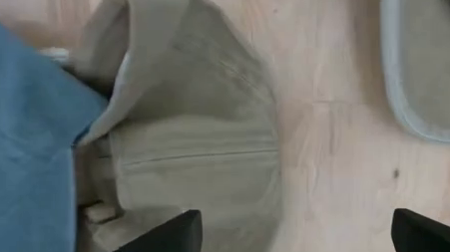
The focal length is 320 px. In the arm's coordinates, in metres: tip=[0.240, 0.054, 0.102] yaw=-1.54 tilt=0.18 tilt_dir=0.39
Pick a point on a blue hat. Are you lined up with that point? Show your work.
Blue hat: at (19, 107)
Spot straight below the gripper: (289, 162)
Error right in the image ≈ -0.129 m
Error up in the image ≈ 0.038 m
Image right, in the arm's axes = (cos(yaw), sin(yaw)) = (cos(-1.54), sin(-1.54)) = (0.031, -1.000)
Image up, in the arm's axes = (-sin(yaw), cos(yaw)) = (1.000, 0.031)
Move = error right × image right + error up × image up = -0.129 × (0.031, -1.000) + 0.038 × (1.000, 0.031) = (0.034, 0.130) m
Goal = tip + move = (0.240, 0.054) + (0.034, 0.130) = (0.274, 0.184) m
Length of the move = √(0.034² + 0.130²) = 0.134 m
Lined up (within 0.02 m)? 0.134 ≥ 0.02, so no
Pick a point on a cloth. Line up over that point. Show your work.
Cloth: at (181, 138)
Spot straight below the gripper: (289, 162)
Error right in the image ≈ -0.063 m
Error up in the image ≈ 0.019 m
Image right, in the arm's axes = (cos(yaw), sin(yaw)) = (cos(-1.54), sin(-1.54)) = (0.031, -1.000)
Image up, in the arm's axes = (-sin(yaw), cos(yaw)) = (1.000, 0.031)
Move = error right × image right + error up × image up = -0.063 × (0.031, -1.000) + 0.019 × (1.000, 0.031) = (0.017, 0.064) m
Goal = tip + move = (0.240, 0.054) + (0.017, 0.064) = (0.257, 0.118) m
Length of the move = √(0.017² + 0.064²) = 0.066 m
Lined up before moving (within 0.02 m)? 0.066 ≥ 0.02, so no
